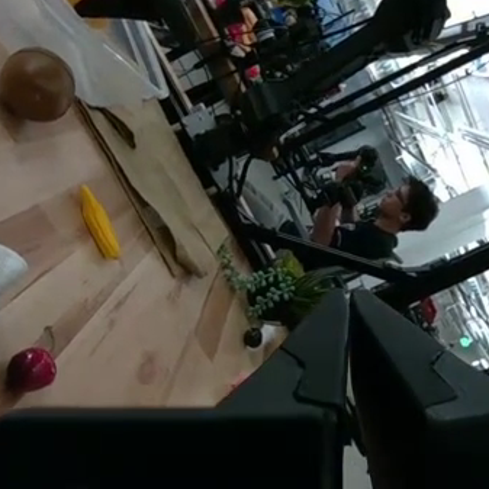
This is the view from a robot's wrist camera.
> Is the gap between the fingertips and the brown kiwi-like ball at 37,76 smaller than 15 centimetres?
Nope.
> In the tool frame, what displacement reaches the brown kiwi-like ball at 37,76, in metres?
It's 0.216 metres to the left, 0.046 metres up and 0.270 metres forward in the gripper's frame.
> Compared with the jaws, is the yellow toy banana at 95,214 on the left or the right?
Should be left.
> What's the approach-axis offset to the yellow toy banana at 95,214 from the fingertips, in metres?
0.273 metres ahead.
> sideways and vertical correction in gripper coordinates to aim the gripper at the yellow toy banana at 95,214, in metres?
Aligning the claw with the yellow toy banana at 95,214 in the gripper frame takes 0.191 metres to the left and 0.063 metres down.
